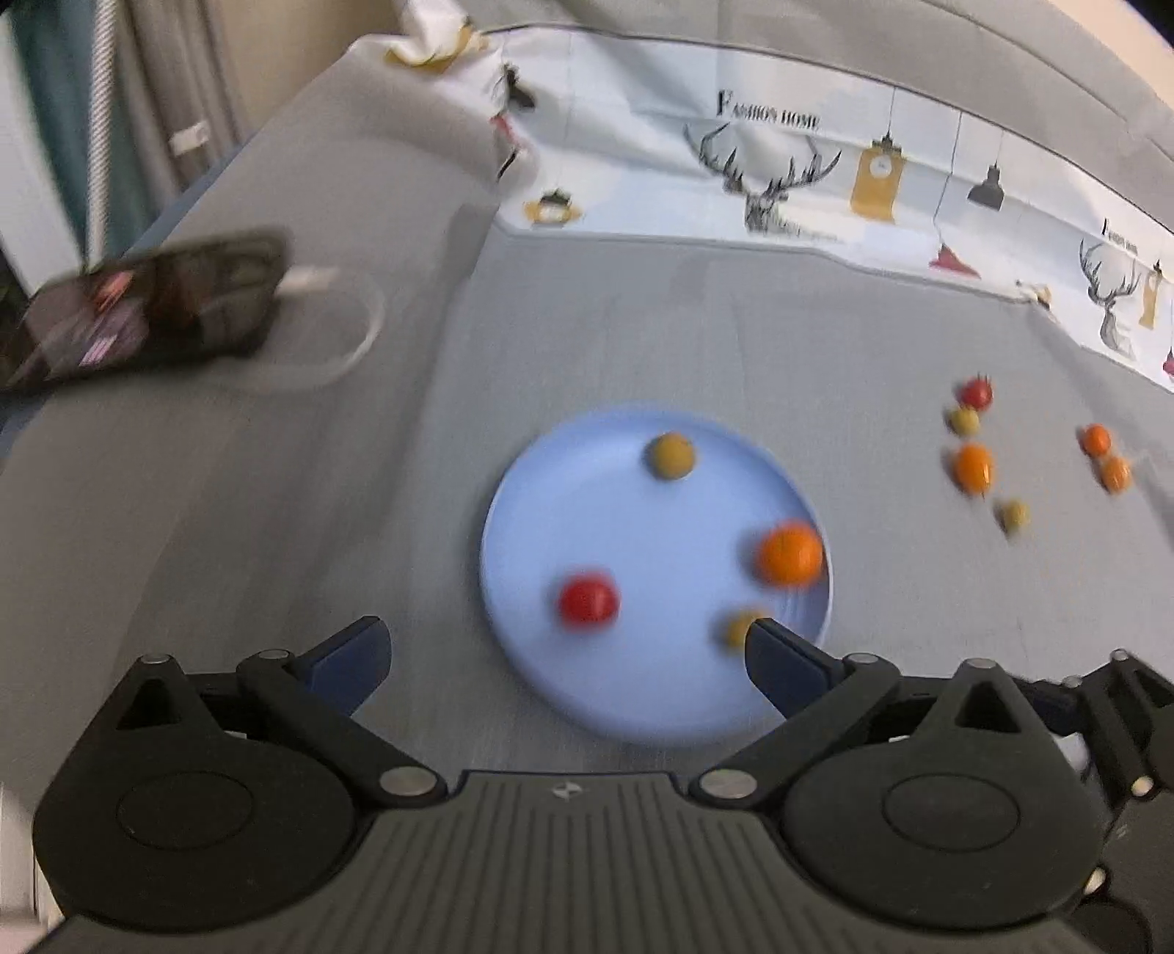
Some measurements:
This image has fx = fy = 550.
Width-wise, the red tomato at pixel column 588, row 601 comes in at 1.2 inches.
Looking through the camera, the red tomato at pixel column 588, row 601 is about 10.5 inches away.
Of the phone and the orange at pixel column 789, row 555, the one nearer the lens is the phone.
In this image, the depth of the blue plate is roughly 12.3 inches.
